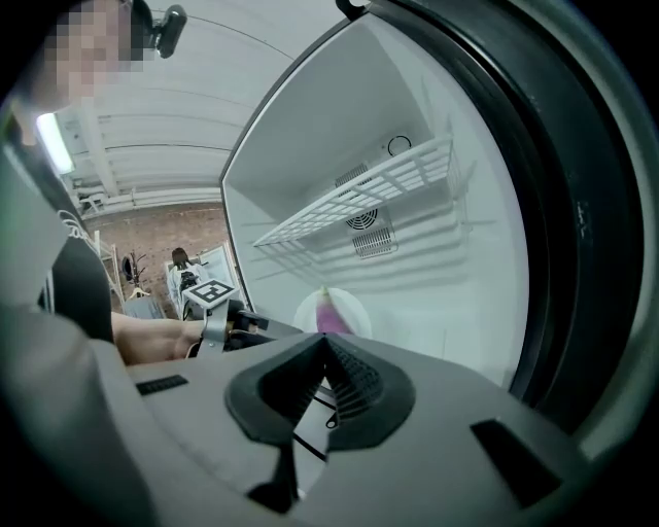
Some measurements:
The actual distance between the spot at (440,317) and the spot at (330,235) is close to 31 centimetres.
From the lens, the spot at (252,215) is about 33 centimetres away.
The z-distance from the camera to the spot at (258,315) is 21 centimetres.
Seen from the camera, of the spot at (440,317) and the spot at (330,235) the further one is the spot at (330,235).
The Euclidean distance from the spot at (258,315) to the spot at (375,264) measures 25 centimetres.
